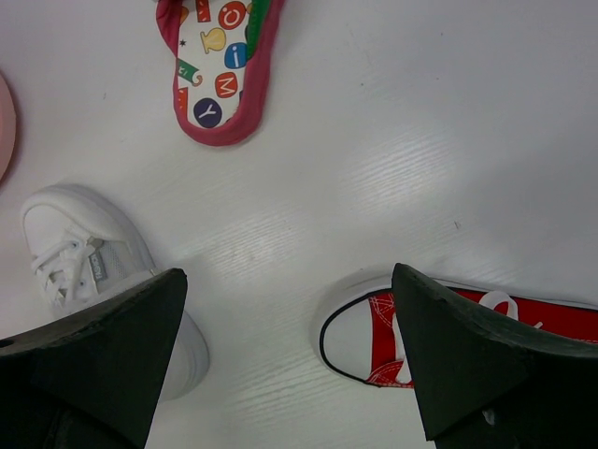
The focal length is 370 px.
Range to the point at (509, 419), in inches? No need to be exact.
3in
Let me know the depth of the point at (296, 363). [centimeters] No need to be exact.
34cm
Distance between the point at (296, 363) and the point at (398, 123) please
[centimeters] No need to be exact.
24cm
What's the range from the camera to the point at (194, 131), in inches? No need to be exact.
13in
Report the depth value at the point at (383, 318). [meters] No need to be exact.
0.29m
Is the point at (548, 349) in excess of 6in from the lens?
No
